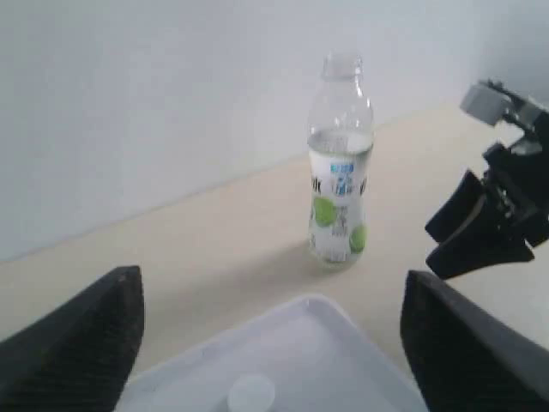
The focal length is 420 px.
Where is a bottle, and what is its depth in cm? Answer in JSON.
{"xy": [340, 184], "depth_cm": 38.7}
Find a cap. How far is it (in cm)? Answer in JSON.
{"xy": [251, 395], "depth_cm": 34.1}
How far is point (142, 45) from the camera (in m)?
0.496
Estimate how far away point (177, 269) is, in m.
0.495
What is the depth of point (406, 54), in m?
0.701
